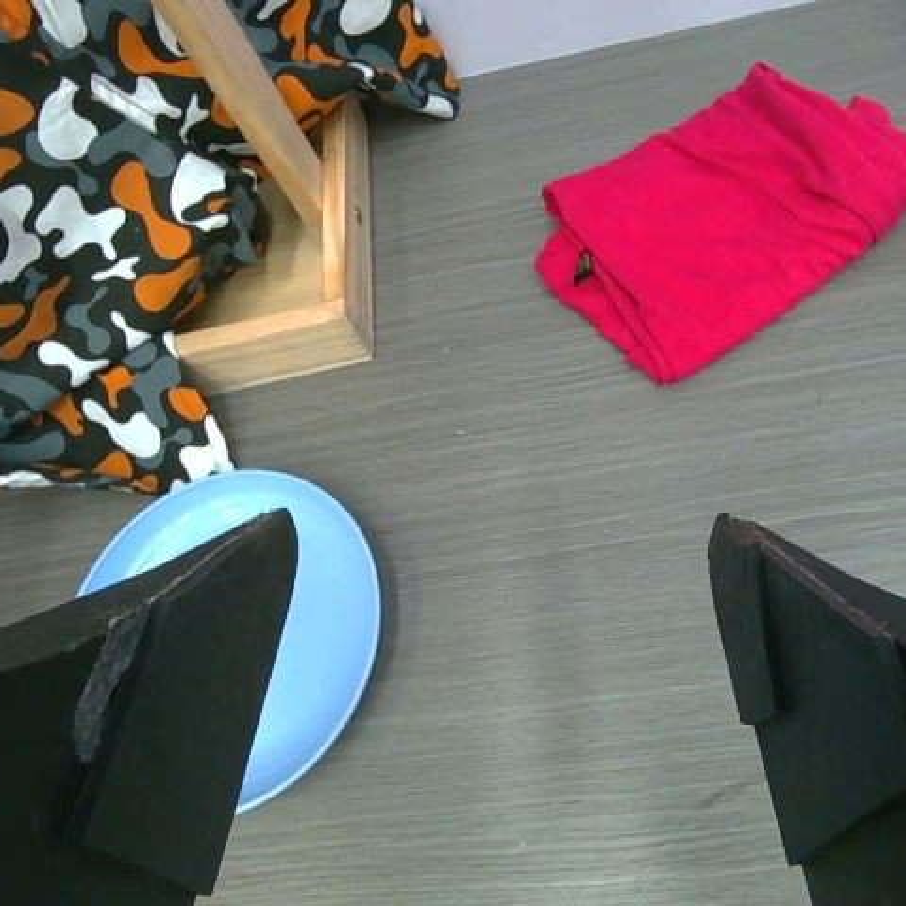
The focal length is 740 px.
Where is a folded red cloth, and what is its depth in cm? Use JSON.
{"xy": [740, 210], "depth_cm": 47.4}
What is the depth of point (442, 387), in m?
0.488
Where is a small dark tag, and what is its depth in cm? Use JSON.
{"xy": [580, 267], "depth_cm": 48.3}
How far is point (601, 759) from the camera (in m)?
0.376
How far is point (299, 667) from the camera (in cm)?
42.3
